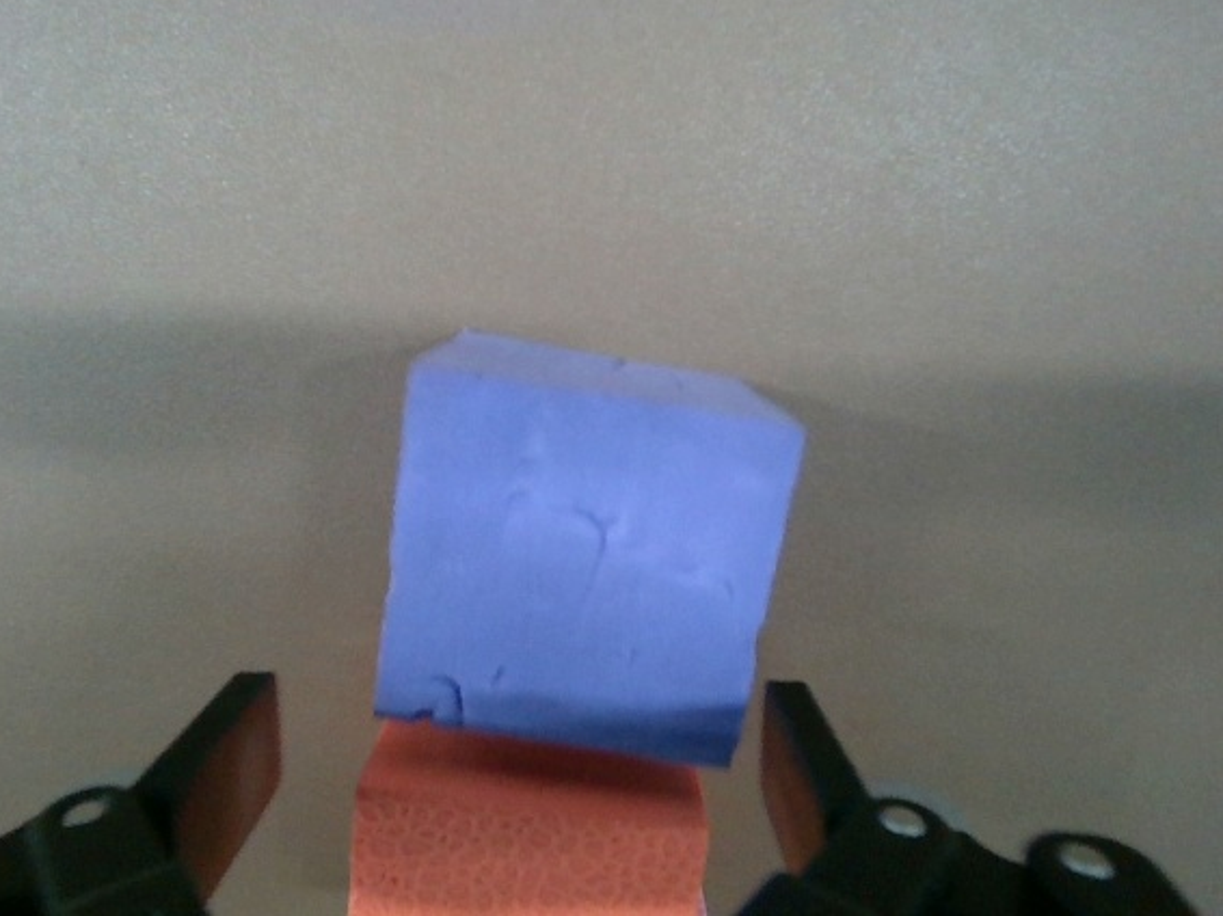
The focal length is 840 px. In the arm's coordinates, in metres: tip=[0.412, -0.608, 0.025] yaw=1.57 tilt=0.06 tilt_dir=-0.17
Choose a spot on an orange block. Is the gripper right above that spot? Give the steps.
Orange block: pixel (526, 843)
Going straight down, the gripper lands at: (522, 723)
Error right in the picture ≈ 0.003 m
Error up in the picture ≈ -0.003 m
Picture right, in the arm's axes = (cos(yaw), sin(yaw)) = (cos(1.57), sin(1.57)) = (0.001, 1.000)
Picture up, in the arm's axes = (-sin(yaw), cos(yaw)) = (-1.000, 0.001)
Move = error right · picture right + error up · picture up = 0.003 · (0.001, 1.000) + (-0.003) · (-1.000, 0.001) = (0.003, 0.003) m
New position = tip + move = (0.412, -0.608) + (0.003, 0.003) = (0.415, -0.605) m
Length of the move = √(0.003² + 0.003²) = 0.004 m
Lined up (within 0.02 m)? 0.004 < 0.02, so yes
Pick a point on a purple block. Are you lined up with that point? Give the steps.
Purple block: pixel (588, 536)
Going straight down, the gripper lands at: (522, 723)
Error right in the picture ≈ 0.014 m
Error up in the picture ≈ 0.047 m
Picture right, in the arm's axes = (cos(yaw), sin(yaw)) = (cos(1.57), sin(1.57)) = (0.001, 1.000)
Picture up, in the arm's axes = (-sin(yaw), cos(yaw)) = (-1.000, 0.001)
Move = error right · picture right + error up · picture up = 0.014 · (0.001, 1.000) + 0.047 · (-1.000, 0.001) = (-0.047, 0.014) m
New position = tip + move = (0.412, -0.608) + (-0.047, 0.014) = (0.365, -0.594) m
Length of the move = √((-0.047)² + 0.014²) = 0.049 m
Lined up (within 0.02 m)? 0.049 ≥ 0.02, so no
